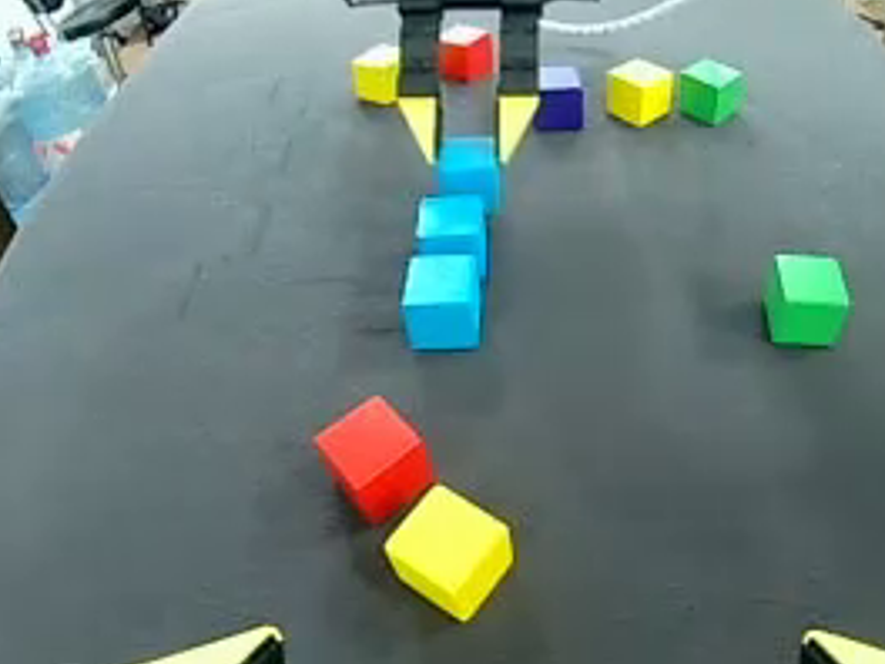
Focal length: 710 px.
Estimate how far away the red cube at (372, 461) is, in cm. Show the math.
True span: about 3.5 cm
Endpoints: (340, 487), (414, 430)
Span in the image = sqrt((414 - 340)^2 + (487 - 430)^2) = 93 px
Distance = focal length * true span / span in the image = 710 * 3.5 / 93 = 26.7 cm
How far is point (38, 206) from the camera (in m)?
0.421
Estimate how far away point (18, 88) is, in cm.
150.3
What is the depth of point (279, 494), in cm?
27.7
